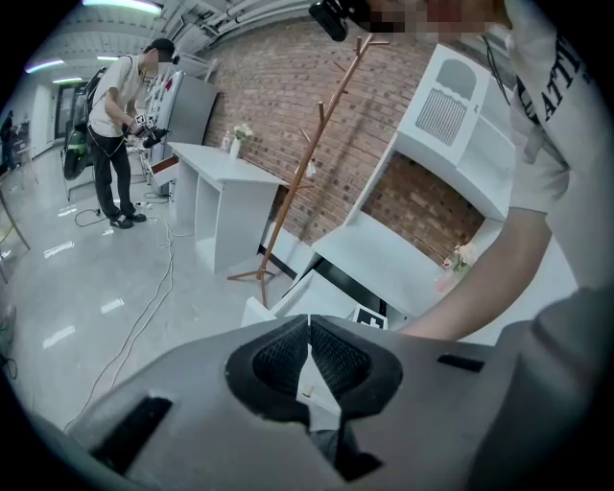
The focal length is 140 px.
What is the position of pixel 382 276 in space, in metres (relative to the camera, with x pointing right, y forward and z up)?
(0.260, 0.457, -0.105)

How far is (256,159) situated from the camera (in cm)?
116.6

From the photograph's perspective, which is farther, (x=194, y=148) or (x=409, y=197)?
(x=194, y=148)

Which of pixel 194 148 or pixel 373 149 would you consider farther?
pixel 194 148

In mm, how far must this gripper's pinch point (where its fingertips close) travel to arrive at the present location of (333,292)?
406

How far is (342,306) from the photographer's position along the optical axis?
0.487 m

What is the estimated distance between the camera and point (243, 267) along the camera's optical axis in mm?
1153

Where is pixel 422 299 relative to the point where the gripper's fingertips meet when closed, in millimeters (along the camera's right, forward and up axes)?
(447, 348, -157)

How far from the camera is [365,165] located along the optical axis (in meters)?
0.819

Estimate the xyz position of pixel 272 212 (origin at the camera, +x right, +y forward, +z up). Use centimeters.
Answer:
(-29.2, 124.6, 29.7)

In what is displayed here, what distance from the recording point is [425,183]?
68.2 cm

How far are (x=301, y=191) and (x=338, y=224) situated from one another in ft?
1.243

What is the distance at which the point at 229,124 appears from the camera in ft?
3.874

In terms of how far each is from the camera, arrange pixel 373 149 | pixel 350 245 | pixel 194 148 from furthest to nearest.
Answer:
pixel 194 148, pixel 373 149, pixel 350 245

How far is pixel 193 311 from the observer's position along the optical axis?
720 mm

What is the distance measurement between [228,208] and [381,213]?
0.933 meters

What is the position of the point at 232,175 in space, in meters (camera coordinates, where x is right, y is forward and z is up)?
(-0.400, 0.698, 0.383)

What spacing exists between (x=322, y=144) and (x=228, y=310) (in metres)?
1.290

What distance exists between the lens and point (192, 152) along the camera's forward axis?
0.833m

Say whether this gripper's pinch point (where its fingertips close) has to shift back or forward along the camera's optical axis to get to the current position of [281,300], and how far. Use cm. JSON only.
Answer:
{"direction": "forward", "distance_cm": 25.9}

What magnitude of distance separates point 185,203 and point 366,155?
158.7 centimetres

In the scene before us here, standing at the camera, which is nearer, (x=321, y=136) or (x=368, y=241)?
(x=368, y=241)

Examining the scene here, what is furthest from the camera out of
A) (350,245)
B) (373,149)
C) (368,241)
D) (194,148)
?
(194,148)

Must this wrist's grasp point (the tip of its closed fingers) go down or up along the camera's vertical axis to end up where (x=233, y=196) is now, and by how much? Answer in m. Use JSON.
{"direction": "up", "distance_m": 0.333}

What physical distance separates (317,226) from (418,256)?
723 millimetres

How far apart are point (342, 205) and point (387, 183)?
1.055 feet

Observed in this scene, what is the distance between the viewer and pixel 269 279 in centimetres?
116.6
